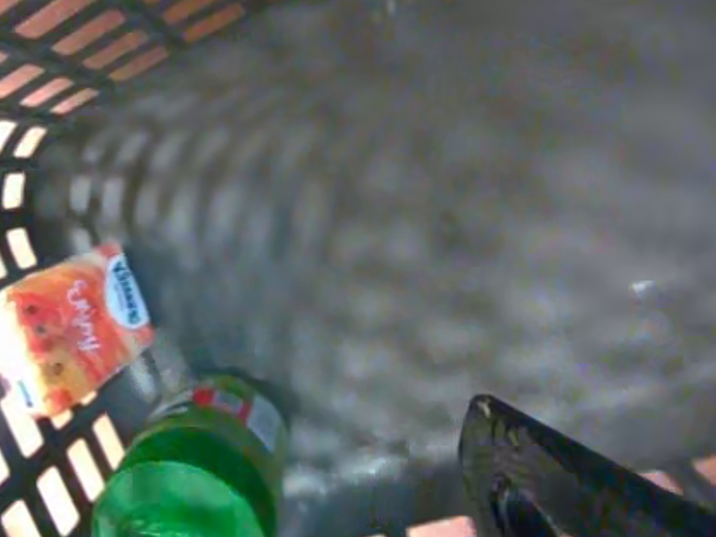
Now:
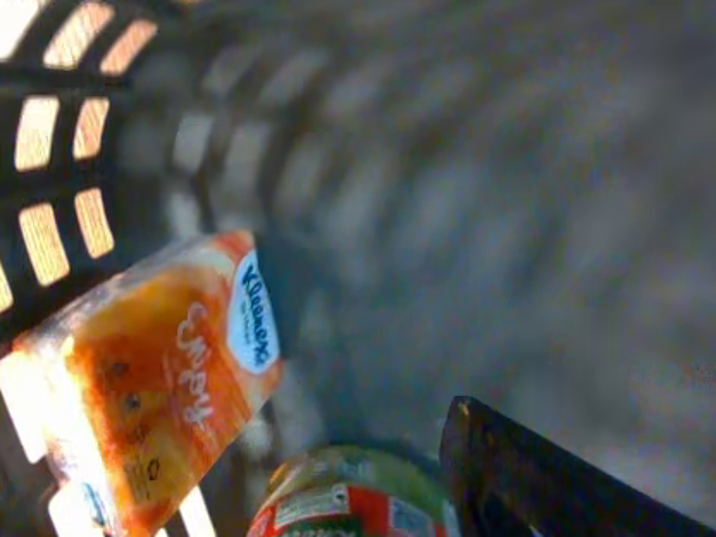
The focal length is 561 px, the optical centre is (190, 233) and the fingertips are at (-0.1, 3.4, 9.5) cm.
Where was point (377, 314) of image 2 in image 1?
[204, 285]
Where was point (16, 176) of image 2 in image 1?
out of view
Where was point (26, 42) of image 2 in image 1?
out of view
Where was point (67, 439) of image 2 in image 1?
[6, 355]
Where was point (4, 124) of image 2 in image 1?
out of view
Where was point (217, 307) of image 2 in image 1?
[95, 283]
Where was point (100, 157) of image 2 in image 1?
[23, 208]
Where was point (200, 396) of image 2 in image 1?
[89, 337]
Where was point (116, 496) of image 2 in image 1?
[35, 382]
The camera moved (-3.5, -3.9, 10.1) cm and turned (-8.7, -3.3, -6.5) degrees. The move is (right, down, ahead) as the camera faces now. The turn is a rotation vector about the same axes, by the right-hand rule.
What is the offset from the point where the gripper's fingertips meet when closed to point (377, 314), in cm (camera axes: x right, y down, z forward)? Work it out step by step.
In image 1: (204, 285)
Lens distortion: small
Without the rotation = (204, 285) rotated by (8.7, 3.3, 6.5) degrees = (235, 203)
Parallax in x = 235 - 377 = -142 px
Pixels from centre = 235 - 190 = 45 px
Depth = (focal length × move right - pixels from centre × move ahead) / parallax = (561 × (-3.5) - 45 × 10.1) / (-142) = (-1963.5 - 454.5) / (-142) = -2418 / (-142) = 17.0 cm
Right of the camera = (x - centre x) × depth / focal length = (377 - 190) × 17.0 / 561 = 5.7 cm
Down from the camera = (y - centre y) × depth / focal length = (314 - 233) × 17.0 / 561 = 2.5 cm
From the fingertips = (right, down, depth) - fingertips = (5.7, 2.5, 17.0) - (-0.1, 3.4, 9.5) = (5.8, -0.9, 7.5) cm
If I closed now, would that point be between the fingertips? no
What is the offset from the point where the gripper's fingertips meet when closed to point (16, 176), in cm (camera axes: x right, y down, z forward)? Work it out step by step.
In image 1: out of view, so can't triangulate
Estimated depth ≈ 13.4 cm
Right of the camera = (x - centre x) × depth / focal length = (16 - 190) × 13.4 / 561 = -4.2 cm
Down from the camera = (y - centre y) × depth / focal length = (176 - 233) × 13.4 / 561 = -1.4 cm
From the fingertips = (right, down, depth) - fingertips = (-4.2, -1.4, 13.4) - (-0.1, 3.4, 9.5) = (-4.1, -4.8, 3.9) cm
If I closed now, would that point be between the fingertips? no
